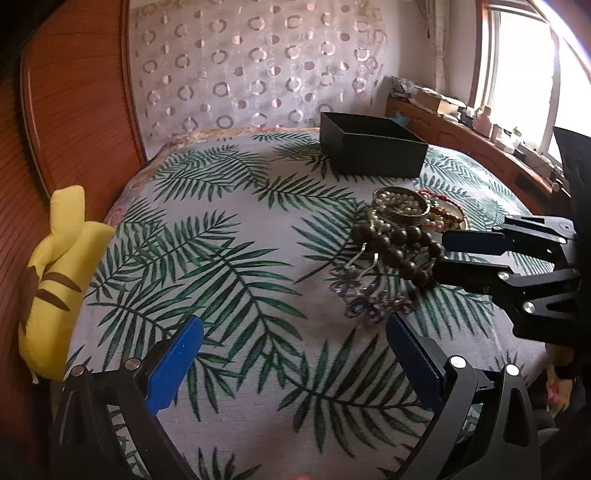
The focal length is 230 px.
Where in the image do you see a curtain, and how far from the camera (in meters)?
(258, 66), 1.443 meters

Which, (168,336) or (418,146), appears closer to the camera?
(168,336)

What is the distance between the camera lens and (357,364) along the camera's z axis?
0.119 m

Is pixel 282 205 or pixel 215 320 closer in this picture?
pixel 215 320

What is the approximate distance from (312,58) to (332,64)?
0.190 metres

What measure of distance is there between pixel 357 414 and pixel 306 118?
2.227 meters

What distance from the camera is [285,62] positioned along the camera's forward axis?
1.453 meters

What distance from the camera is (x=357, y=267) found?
170mm

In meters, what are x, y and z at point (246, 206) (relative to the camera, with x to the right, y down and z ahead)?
(-0.049, -0.045, 0.221)

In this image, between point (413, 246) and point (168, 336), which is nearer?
point (168, 336)

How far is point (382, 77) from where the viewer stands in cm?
160.6

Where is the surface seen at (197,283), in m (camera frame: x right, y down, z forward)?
(-0.072, 0.024, 0.155)

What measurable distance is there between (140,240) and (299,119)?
2094mm

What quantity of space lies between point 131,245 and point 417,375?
0.243m

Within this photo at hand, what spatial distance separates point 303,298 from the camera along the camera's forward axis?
151mm

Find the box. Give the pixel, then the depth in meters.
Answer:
(372,147), 0.245 meters

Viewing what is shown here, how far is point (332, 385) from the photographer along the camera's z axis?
0.362 feet

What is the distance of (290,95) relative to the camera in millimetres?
1694

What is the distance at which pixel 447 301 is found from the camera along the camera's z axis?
147 millimetres

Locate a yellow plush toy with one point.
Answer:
[55, 266]

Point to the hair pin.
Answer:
(365,295)
